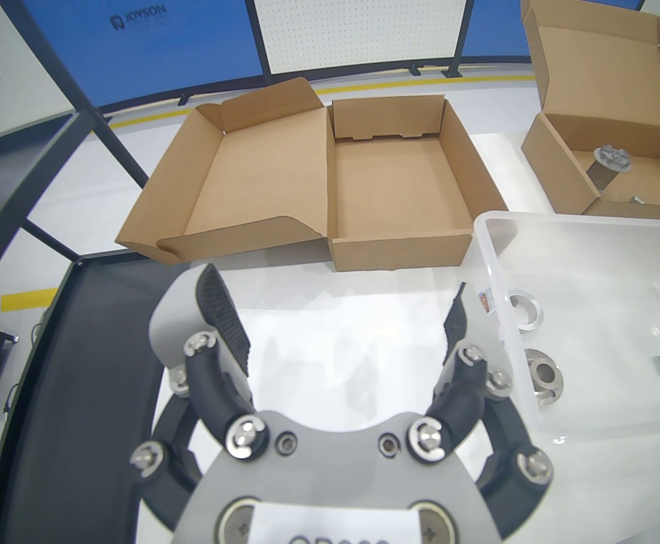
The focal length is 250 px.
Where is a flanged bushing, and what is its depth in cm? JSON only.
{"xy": [544, 374], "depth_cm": 24.3}
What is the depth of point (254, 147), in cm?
41.2
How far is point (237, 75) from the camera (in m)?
1.44
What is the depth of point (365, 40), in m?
1.26
